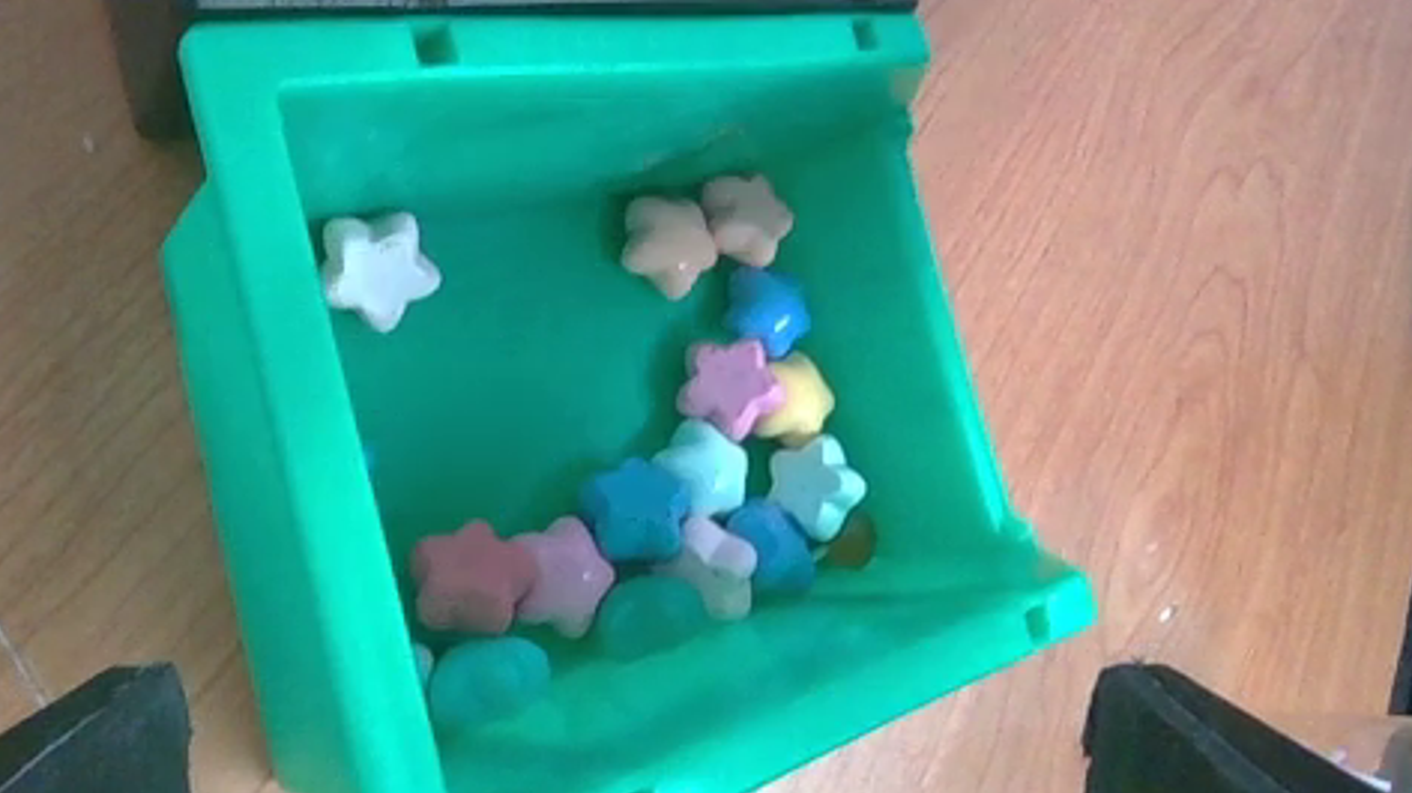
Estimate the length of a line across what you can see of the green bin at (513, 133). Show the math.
Actual size ≈ 16.0 cm
Edge pixels: (215, 518), (946, 298)
Size in the image = √((946 - 215)² + (518 - 298)²) = 763 px
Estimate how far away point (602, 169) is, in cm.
24.5
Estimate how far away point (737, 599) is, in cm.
24.5
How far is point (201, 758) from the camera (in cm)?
20.3
